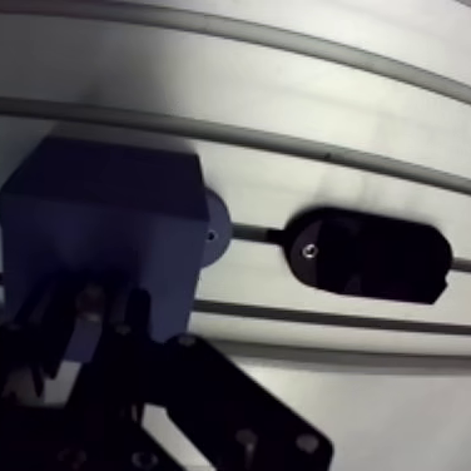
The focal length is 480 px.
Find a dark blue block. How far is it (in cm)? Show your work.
Pixel: (103, 208)
Edges: (2, 225), (202, 250)
Size in the image = sqrt((202 - 2)^2 + (250 - 225)^2) = 202 px
Physical size ≈ 7.3 cm
Distance from the camera = focal length * physical size / size in the image = 480 * 7.3 / 202 = 17.3 cm
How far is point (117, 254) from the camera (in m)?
0.172
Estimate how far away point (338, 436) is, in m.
0.323
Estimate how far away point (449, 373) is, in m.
0.296
